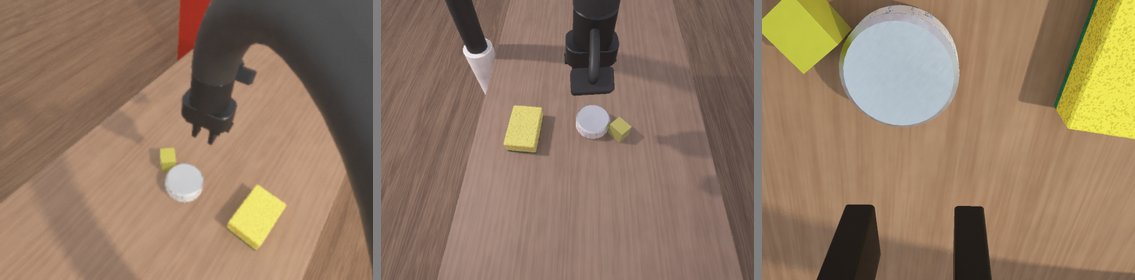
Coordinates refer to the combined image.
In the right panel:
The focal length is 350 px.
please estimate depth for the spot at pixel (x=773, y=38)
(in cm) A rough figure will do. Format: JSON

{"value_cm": 22}

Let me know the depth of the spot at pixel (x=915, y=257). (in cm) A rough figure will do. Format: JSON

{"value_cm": 39}

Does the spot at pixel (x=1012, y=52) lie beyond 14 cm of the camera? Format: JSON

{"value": true}

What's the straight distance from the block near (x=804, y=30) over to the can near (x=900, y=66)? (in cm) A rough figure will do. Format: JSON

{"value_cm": 6}

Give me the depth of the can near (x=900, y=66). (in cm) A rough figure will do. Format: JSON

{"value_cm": 24}

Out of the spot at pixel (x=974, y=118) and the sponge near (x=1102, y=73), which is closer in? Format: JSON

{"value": "sponge near (x=1102, y=73)"}

